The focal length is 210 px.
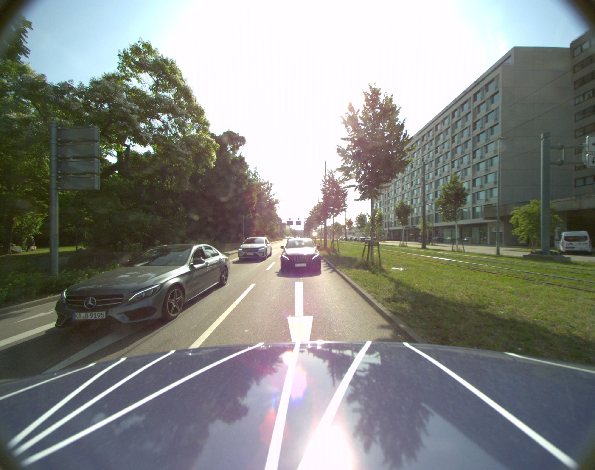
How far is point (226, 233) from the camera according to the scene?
2641 cm

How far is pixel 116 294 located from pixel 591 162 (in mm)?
21778

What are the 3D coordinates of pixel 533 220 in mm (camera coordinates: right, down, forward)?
(28548, -2076, 25436)

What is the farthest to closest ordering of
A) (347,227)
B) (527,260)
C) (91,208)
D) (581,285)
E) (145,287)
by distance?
(347,227), (527,260), (91,208), (581,285), (145,287)

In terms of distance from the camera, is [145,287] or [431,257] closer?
[145,287]

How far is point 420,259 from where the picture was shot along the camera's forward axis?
1351 centimetres

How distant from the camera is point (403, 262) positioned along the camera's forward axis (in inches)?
458

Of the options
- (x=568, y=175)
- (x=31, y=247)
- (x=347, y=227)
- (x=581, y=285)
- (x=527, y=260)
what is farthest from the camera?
(x=347, y=227)

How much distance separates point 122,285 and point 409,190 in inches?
2942

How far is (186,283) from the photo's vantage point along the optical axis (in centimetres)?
468

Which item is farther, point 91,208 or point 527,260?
point 527,260

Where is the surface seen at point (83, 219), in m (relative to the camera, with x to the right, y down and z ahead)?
(-11.66, -0.99, 11.34)

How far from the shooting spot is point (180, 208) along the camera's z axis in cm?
2026

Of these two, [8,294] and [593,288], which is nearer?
[8,294]

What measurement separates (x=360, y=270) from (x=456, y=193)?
15818 mm

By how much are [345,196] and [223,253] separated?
1279 cm

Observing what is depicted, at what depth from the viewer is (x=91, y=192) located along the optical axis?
7.07 m

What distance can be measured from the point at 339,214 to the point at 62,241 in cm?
4616

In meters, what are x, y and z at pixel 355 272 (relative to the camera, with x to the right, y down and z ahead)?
(2.30, 1.41, 8.48)

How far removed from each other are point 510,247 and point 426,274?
3508 centimetres

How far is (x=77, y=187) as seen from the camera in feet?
23.4

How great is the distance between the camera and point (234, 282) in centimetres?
802

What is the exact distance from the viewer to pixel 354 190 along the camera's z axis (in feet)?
31.0
